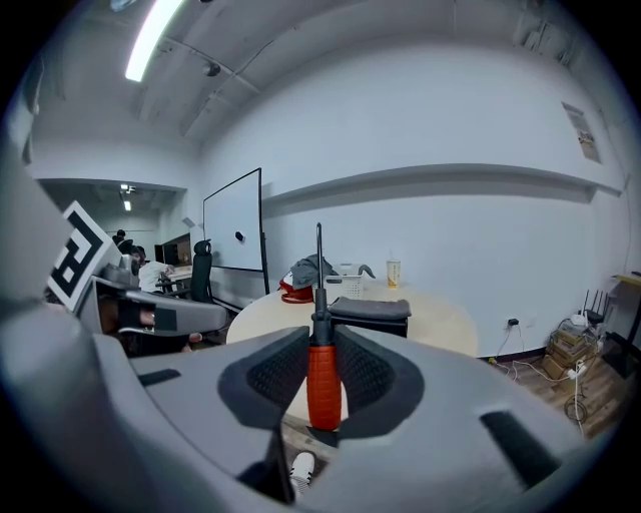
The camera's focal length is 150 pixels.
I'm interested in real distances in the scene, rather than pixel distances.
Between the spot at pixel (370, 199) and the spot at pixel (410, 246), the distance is 0.444m.
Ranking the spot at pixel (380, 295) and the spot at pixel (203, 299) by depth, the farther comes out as the spot at pixel (203, 299).
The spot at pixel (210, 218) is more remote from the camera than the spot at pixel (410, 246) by 0.682m.
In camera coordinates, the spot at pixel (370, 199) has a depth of 1.053m.
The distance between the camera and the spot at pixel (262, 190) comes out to 1.356m.
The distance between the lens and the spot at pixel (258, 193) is 1.177m.
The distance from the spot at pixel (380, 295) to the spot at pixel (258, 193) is 1.181m.
